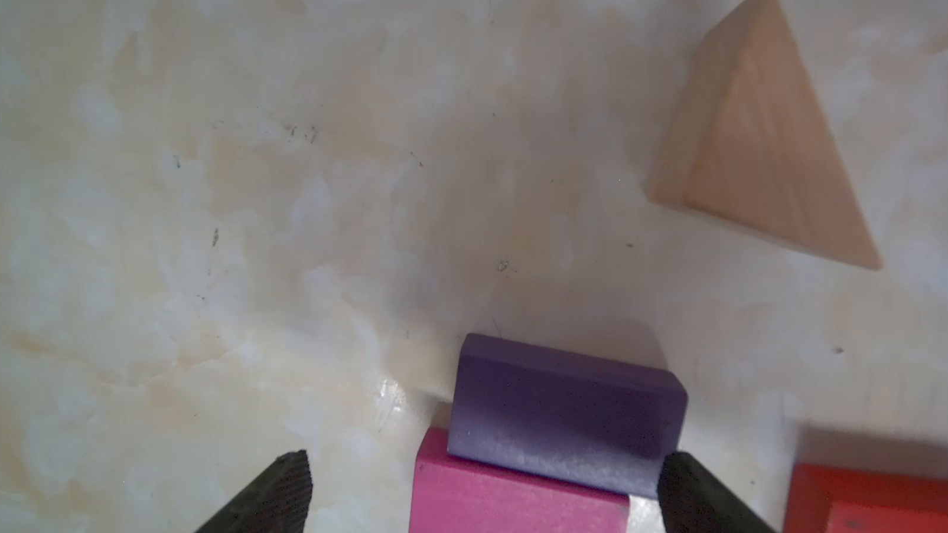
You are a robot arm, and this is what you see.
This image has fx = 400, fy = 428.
Prompt: If we only count the gripper's forward direction, how far is the purple block @ (564, 423) from the fingertips?
Response: 1.4 cm.

Prompt: Up or down, going by the wrist camera, to point the end effector at the magenta block @ (514, 522)?
Response: Down.

Prompt: What horizontal-and-vertical displacement aligns the gripper with the purple block @ (564, 423)?
Response: 2.4 cm to the right / 0.2 cm up.

Prompt: The magenta block @ (514, 522) on the left side of the tool?
Response: No.

Prompt: Could you estimate how far the magenta block @ (514, 522) is from the camera?
Response: 11.3 cm.

